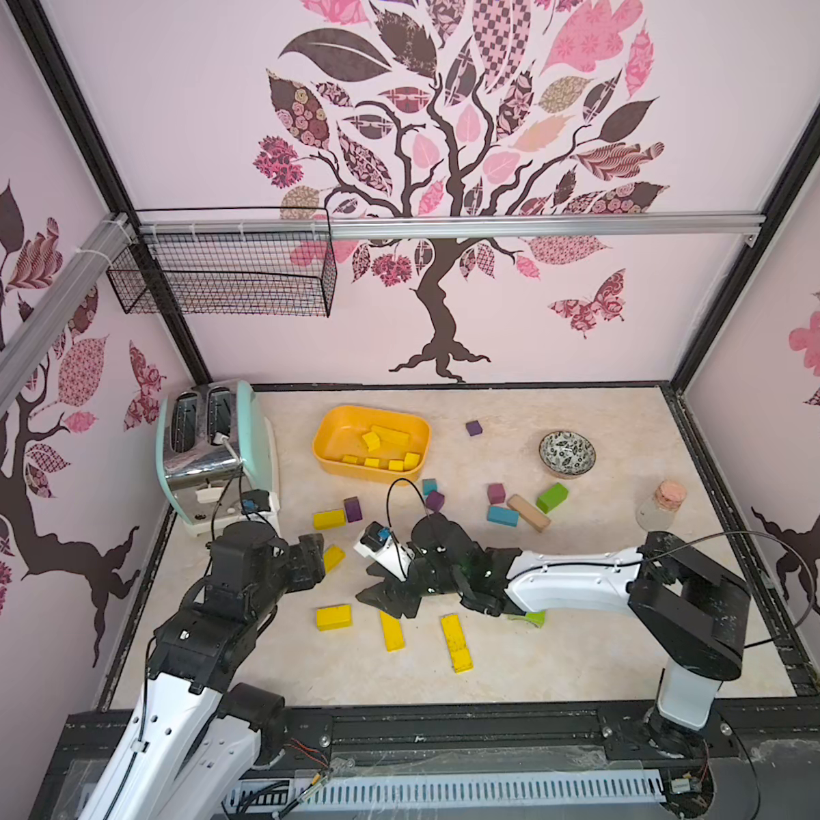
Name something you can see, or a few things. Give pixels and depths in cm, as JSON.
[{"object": "yellow flat centre block", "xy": [390, 439], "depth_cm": 111.6}, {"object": "yellow long front block", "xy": [452, 623], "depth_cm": 85.9}, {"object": "yellow short block", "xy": [334, 618], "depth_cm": 85.5}, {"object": "green block", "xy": [555, 497], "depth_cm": 102.6}, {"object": "black wire basket", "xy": [222, 276], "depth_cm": 123.6}, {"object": "patterned ceramic bowl", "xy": [564, 453], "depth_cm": 108.9}]
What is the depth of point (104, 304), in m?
0.85
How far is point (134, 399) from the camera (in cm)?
96.8
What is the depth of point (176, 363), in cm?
113.6
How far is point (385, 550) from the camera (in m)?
0.71
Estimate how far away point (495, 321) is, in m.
1.16
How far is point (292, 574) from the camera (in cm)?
65.6
